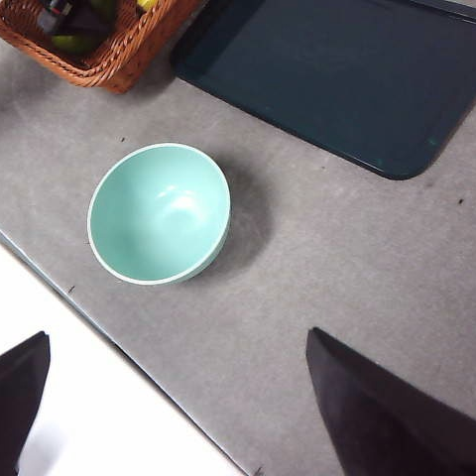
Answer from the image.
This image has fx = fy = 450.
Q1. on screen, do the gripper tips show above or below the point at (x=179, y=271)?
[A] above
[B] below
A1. B

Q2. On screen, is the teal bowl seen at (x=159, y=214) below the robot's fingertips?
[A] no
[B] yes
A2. A

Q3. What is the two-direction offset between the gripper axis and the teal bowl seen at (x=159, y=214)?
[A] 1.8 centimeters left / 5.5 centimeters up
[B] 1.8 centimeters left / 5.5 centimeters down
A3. B

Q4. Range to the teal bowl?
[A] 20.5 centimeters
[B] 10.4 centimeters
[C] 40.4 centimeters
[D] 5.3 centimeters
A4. C

